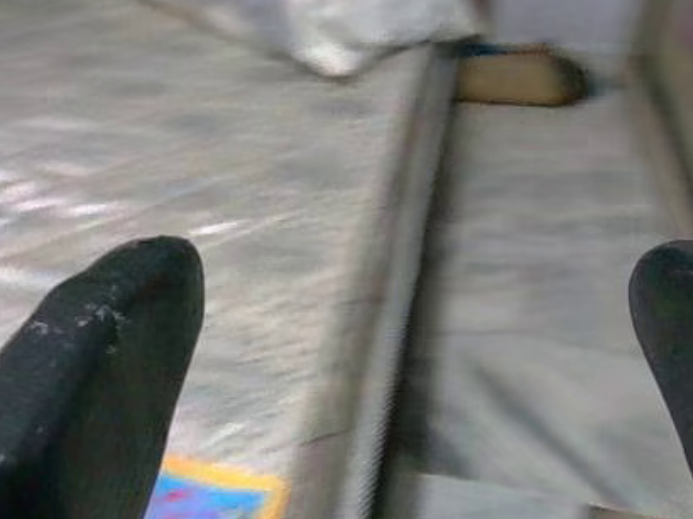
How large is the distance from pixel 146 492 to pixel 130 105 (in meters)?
0.832

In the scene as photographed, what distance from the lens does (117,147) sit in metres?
0.775

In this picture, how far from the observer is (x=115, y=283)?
7.8cm

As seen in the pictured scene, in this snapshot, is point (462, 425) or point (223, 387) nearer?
point (223, 387)

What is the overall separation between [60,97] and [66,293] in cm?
89.0

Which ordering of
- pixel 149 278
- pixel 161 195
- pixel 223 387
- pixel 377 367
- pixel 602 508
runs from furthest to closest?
1. pixel 602 508
2. pixel 161 195
3. pixel 377 367
4. pixel 223 387
5. pixel 149 278

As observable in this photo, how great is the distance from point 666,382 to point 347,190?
62.1 cm

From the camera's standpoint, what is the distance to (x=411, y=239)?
77.6cm

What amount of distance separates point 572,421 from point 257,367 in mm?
594

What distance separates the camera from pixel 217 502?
43.0 centimetres

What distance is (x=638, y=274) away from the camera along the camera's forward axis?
102mm

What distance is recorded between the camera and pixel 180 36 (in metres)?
1.028

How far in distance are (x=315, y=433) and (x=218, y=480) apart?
7.6cm

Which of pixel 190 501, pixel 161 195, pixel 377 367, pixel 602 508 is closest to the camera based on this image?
pixel 190 501

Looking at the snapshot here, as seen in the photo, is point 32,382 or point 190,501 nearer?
point 32,382

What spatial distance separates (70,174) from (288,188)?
0.229 m

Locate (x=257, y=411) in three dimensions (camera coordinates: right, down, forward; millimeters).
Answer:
(-61, 106, 492)

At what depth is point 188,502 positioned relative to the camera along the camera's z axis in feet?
1.400

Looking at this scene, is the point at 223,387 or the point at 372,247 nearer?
the point at 223,387

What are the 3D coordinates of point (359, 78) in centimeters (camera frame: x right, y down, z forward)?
(1.7, -23.9, 90.8)

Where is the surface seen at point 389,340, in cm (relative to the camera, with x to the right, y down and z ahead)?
(4.0, 7.3, 63.4)

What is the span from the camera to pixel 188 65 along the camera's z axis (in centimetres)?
94.6

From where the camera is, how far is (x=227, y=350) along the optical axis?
0.535m
